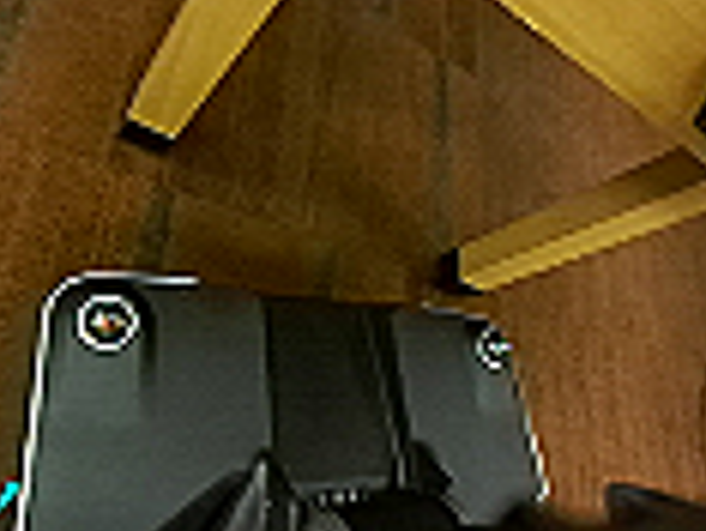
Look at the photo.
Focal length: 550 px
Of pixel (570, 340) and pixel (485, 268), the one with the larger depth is pixel (570, 340).
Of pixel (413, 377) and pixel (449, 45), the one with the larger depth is pixel (449, 45).
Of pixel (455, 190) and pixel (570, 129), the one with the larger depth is pixel (570, 129).
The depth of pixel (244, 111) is 1.05 metres.
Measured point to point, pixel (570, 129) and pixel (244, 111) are 1.09 metres apart.
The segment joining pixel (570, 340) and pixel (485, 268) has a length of 0.48 metres.
